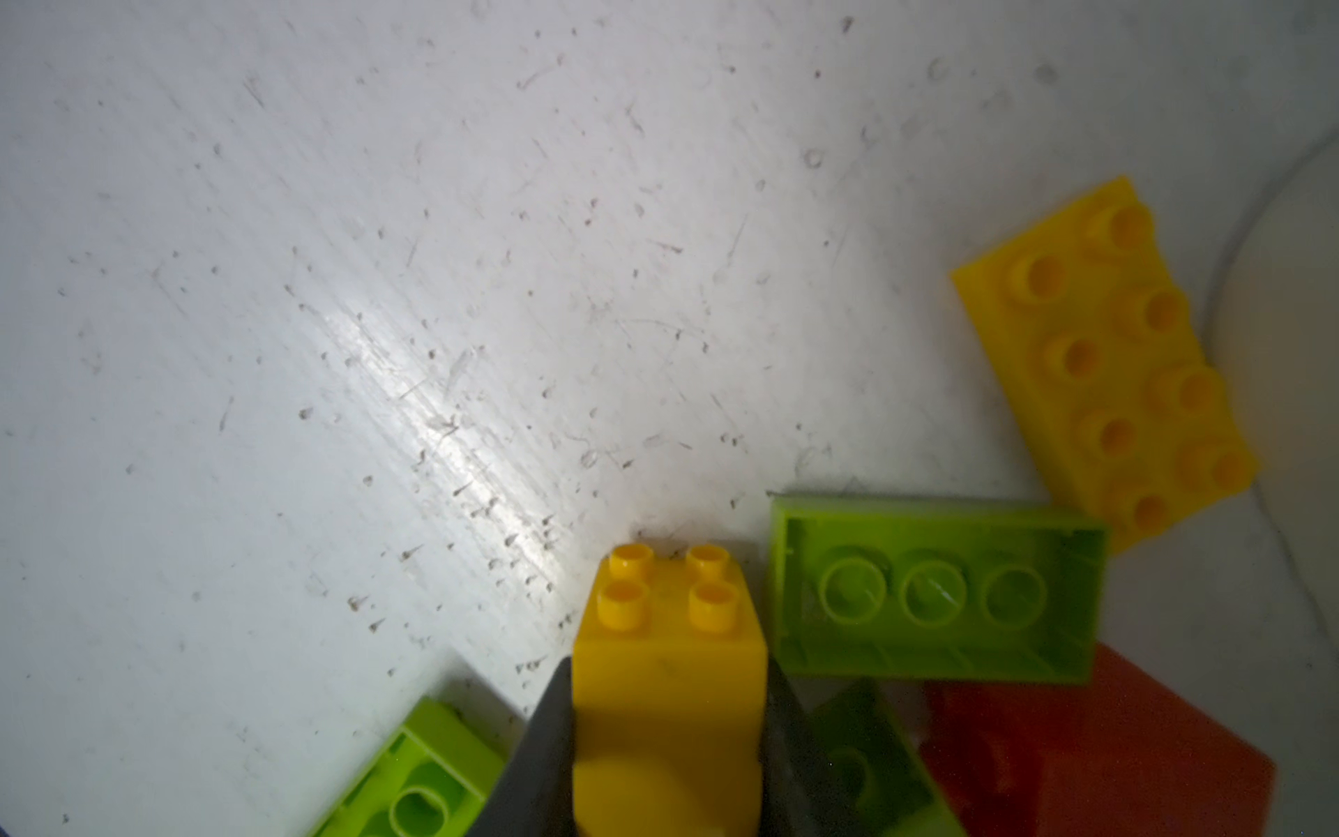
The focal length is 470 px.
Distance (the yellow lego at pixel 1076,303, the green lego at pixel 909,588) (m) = 0.061
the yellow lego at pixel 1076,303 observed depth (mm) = 91
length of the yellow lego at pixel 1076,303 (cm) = 6.0
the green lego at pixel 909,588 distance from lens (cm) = 9.7
